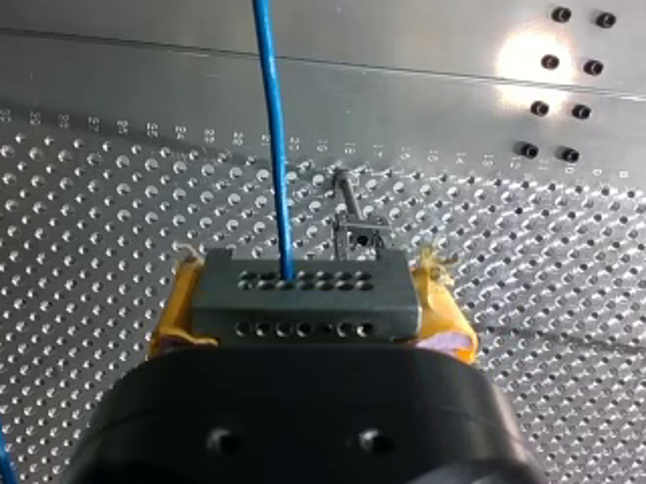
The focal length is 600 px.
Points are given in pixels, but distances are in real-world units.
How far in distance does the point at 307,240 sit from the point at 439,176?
0.379 feet

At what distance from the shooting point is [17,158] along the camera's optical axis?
448mm

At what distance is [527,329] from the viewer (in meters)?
0.515

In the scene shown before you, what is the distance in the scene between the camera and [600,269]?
1.629 feet

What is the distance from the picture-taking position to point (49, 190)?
0.455 meters

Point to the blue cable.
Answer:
[273, 130]

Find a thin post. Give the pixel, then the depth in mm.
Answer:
(350, 194), 434 mm

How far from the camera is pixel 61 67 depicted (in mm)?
425

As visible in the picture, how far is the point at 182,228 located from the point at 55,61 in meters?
0.149

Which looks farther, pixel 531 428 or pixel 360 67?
pixel 531 428

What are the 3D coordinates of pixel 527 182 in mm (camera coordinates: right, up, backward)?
(161, 47, -483)

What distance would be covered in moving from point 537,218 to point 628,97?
0.109m

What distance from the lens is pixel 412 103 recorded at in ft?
1.477

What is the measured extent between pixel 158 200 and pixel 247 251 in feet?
0.266

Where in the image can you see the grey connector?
(301, 303)

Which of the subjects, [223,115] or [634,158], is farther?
[634,158]

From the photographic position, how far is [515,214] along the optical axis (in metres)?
0.491

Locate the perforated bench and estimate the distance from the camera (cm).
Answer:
(29, 202), 45.7 cm

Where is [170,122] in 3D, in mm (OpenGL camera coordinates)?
(-113, 89, -444)

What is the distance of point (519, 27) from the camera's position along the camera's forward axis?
1.437 feet

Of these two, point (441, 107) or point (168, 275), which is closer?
point (441, 107)
